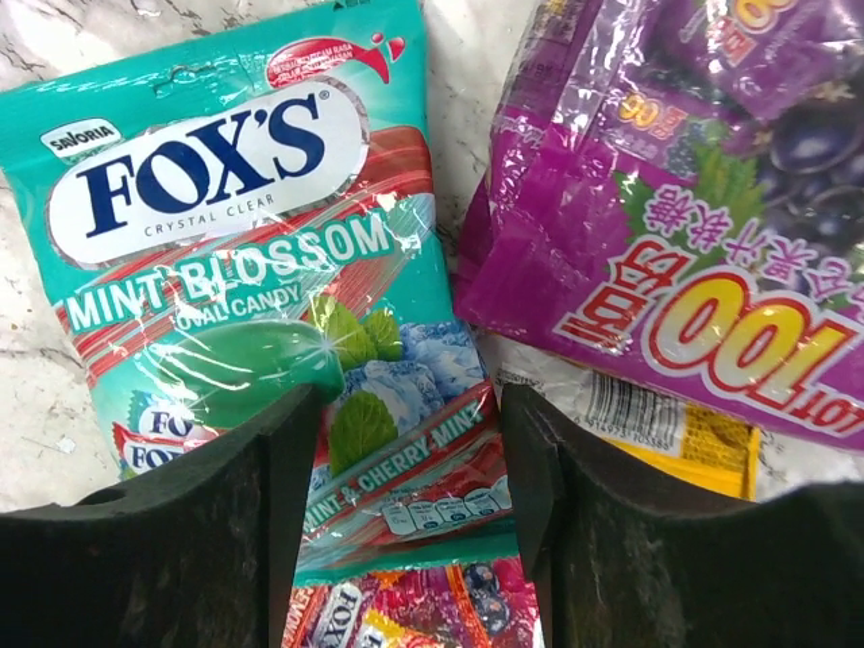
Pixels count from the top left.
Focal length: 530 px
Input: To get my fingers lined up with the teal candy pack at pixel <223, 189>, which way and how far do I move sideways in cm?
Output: 4.9 centimeters to the left, approximately.
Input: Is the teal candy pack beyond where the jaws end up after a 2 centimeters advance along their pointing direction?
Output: Yes.
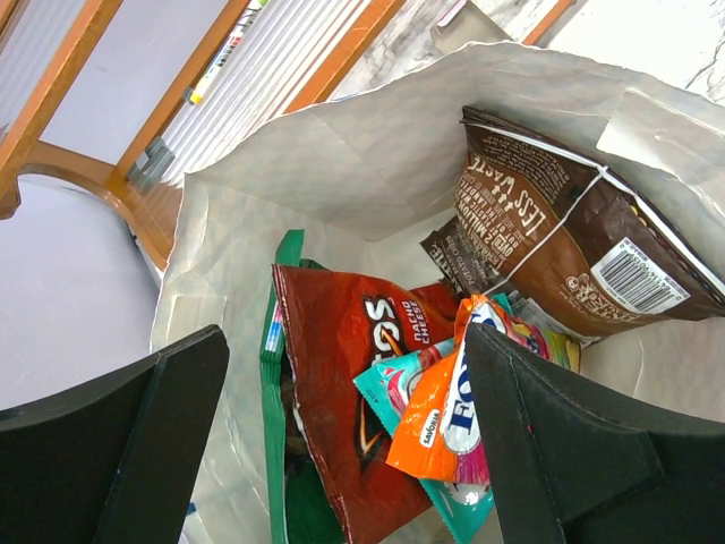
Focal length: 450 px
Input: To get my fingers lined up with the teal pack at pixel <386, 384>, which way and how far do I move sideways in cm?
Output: 2.2 centimeters to the right, approximately.
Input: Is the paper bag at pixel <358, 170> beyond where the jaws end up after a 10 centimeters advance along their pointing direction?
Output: Yes.
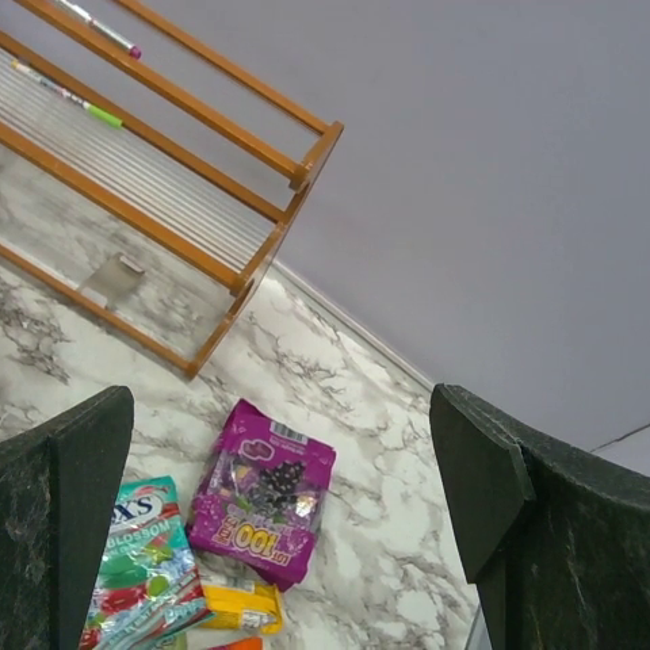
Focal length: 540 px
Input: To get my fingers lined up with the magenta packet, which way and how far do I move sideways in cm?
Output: 4.0 centimeters to the left, approximately.
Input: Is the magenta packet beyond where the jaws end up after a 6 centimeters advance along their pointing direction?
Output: Yes.
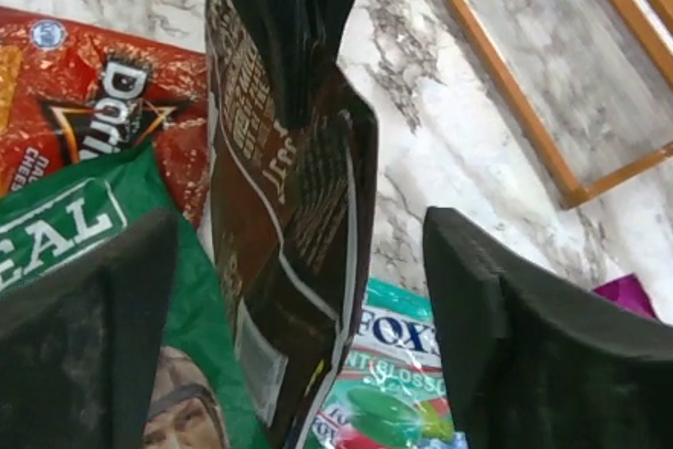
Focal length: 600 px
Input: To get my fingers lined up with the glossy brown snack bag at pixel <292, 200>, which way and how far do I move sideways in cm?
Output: 0.5 centimeters to the left, approximately.
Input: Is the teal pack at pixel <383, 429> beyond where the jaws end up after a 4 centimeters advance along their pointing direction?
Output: No.
